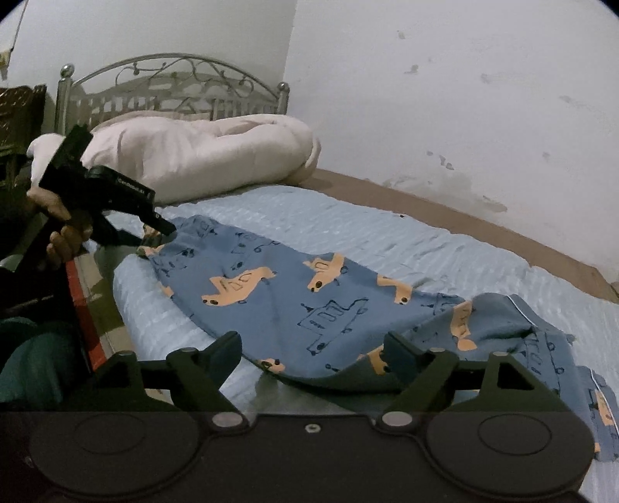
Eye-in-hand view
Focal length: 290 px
d_depth(the quilt at <201, 154>, the pants at <294, 298>) ... 14.2 in.
the pale blue bedspread at <387, 236>-the surface at <378, 167> closer to camera ... The pale blue bedspread at <387, 236>.
the surface at <533, 199> depth ... 40.3 in.
the surface at <459, 205> z-depth ... 50.8 in.
the surface at <403, 253> vs the surface at <544, 225> closest ... The surface at <403, 253>.
camera-to-surface at <201, 43> distance ... 46.4 in.
